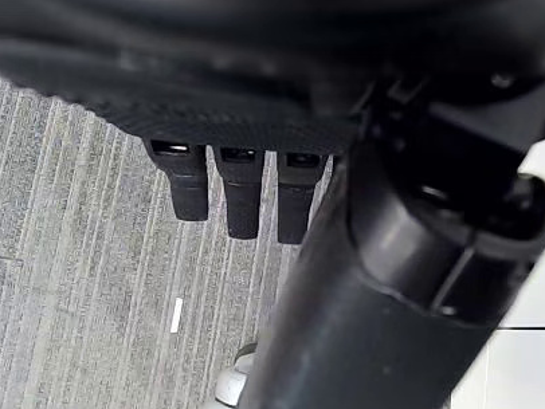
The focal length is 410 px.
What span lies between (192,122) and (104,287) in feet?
1.990

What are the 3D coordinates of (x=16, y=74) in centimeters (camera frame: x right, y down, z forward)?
(-3.3, -1.7, 5.9)

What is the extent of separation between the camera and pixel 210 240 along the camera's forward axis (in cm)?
63.4

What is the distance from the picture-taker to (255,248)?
0.634 meters

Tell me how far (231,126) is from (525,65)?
0.150 feet

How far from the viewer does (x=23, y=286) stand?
0.613 meters

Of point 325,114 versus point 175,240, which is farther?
point 175,240

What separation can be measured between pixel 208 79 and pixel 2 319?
686mm

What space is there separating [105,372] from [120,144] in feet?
1.112

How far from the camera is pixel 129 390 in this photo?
1.923 ft

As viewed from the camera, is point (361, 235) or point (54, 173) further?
point (54, 173)

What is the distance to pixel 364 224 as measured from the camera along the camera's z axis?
5.1cm

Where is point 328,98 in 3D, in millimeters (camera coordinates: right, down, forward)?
(8, -14, 56)

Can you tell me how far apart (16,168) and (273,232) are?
1.270 ft

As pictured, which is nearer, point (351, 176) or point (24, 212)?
point (351, 176)

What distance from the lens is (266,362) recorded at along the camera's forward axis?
0.065 m

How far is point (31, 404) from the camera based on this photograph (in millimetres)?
577

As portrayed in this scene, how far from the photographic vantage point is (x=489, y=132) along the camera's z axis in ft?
0.167

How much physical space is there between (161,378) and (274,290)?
207mm

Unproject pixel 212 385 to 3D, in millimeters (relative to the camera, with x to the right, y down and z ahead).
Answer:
(-88, 267, 588)

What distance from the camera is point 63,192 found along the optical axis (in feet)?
2.115
